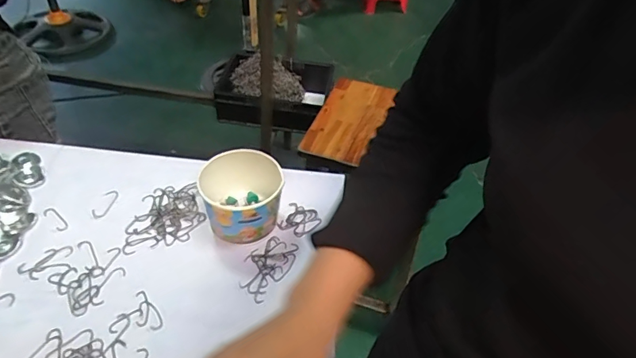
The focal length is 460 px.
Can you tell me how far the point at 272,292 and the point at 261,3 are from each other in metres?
2.14

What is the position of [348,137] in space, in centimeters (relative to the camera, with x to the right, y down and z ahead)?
(6.7, -9.0, 98.6)

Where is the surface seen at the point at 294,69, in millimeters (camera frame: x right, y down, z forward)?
(-82, -385, 1600)

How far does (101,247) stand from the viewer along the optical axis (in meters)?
0.52

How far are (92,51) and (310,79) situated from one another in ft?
5.13

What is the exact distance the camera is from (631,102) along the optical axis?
0.571 feet

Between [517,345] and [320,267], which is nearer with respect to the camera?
[517,345]

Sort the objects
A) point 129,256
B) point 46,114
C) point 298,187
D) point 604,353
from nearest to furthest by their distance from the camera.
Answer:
point 604,353, point 129,256, point 298,187, point 46,114

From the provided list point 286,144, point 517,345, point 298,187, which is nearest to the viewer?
point 517,345

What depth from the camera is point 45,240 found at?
517 millimetres

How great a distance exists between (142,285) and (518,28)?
1.409 ft

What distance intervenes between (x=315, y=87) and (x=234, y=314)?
1249 mm

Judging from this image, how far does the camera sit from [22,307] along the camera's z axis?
0.46 m

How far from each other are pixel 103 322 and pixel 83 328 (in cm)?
1.9

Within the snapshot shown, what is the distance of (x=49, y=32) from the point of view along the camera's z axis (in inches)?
97.37

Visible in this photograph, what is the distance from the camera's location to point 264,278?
19.85 inches

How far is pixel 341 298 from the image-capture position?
309mm

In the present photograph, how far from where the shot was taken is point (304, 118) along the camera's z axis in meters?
1.48

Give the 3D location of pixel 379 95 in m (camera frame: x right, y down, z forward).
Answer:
(0.154, -0.207, 1.135)

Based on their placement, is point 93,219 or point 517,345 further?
point 93,219

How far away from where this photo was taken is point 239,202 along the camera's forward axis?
0.57 m

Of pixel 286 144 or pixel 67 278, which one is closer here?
pixel 67 278

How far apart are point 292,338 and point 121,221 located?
33.9 cm
